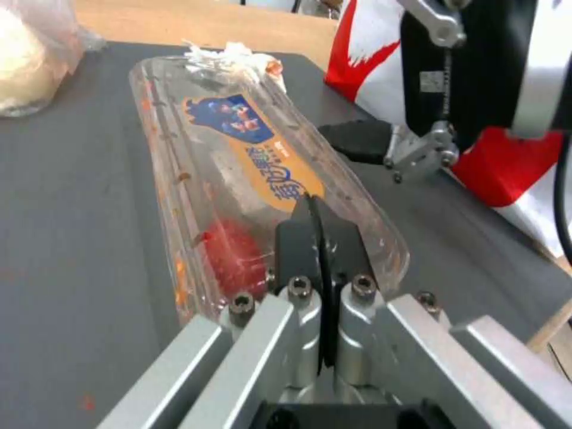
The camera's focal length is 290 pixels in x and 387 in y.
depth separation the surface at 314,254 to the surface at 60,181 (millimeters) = 61
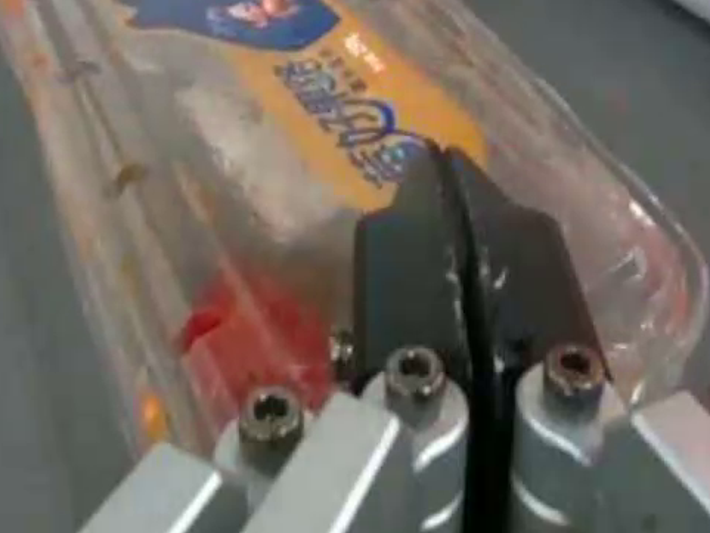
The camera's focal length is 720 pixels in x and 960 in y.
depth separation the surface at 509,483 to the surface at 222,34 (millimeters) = 122
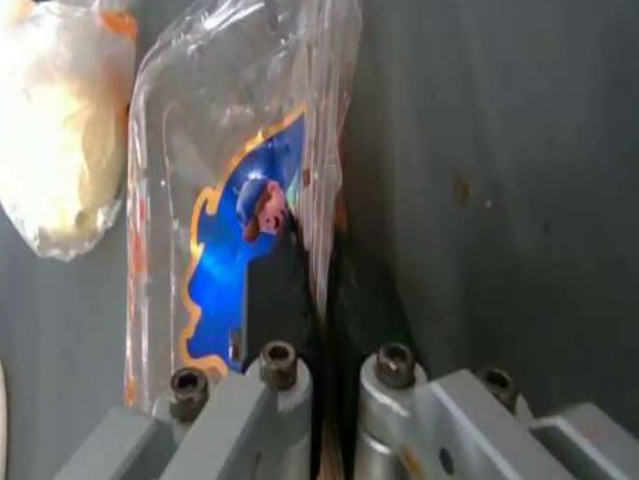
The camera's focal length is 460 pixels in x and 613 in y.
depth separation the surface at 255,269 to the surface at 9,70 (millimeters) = 113
